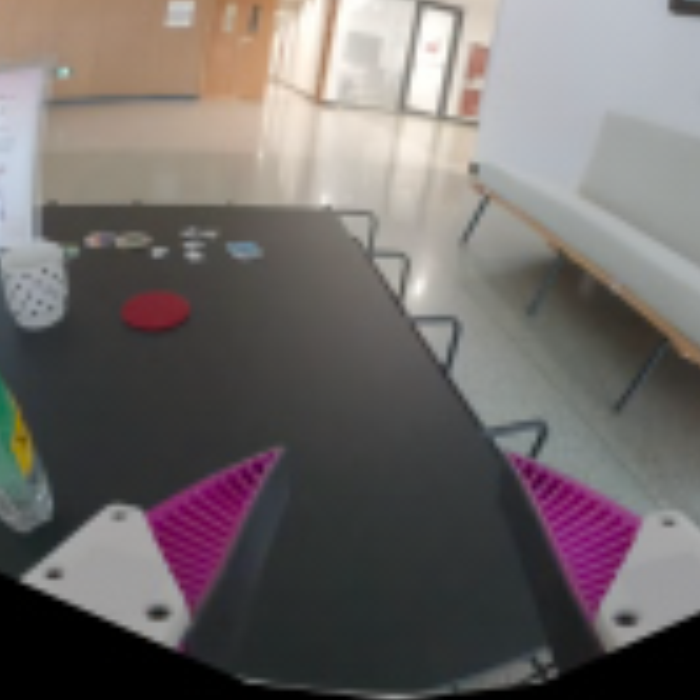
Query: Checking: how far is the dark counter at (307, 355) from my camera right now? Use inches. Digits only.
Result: 20.5
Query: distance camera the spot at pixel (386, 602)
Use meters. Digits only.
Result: 0.280
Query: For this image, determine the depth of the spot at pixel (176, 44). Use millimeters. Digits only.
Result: 5700
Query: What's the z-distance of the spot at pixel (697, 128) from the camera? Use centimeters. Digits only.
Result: 148.0
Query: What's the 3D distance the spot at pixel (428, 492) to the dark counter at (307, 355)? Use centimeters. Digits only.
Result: 21.8
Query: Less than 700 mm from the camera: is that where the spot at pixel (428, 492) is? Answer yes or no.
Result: yes
